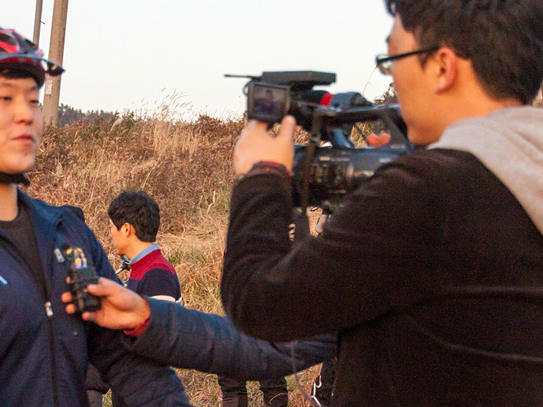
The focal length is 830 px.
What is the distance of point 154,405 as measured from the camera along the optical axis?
7.82ft

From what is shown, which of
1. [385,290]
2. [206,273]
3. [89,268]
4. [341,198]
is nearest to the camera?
[385,290]

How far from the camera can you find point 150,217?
5012 mm

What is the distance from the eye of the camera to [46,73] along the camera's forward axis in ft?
8.08

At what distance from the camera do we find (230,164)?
11478 millimetres

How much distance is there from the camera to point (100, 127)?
13.1m

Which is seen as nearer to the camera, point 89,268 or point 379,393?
point 379,393

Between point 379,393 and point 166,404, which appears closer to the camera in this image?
point 379,393

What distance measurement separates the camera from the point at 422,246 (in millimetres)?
1506

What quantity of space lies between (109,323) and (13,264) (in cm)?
30

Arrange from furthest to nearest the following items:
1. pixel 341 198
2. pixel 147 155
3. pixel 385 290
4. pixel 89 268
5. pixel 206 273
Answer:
1. pixel 147 155
2. pixel 206 273
3. pixel 89 268
4. pixel 341 198
5. pixel 385 290

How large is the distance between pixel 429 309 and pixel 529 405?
0.26 m

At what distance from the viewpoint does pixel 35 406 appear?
6.86 feet

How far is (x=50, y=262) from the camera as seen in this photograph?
2.25 meters

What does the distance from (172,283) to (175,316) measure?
2577 mm

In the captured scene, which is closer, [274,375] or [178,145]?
[274,375]

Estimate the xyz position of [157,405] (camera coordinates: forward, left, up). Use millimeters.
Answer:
(2382, 331, -584)

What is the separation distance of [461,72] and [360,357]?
23.5 inches

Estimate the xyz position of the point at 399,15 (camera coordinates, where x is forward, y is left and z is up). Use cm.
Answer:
(174, -26, 39)

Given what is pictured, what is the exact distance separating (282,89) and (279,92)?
0.01 metres

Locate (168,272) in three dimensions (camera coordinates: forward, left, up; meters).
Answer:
(4.94, 0.62, -0.41)

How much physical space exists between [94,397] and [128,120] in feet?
32.2

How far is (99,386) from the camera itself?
382cm
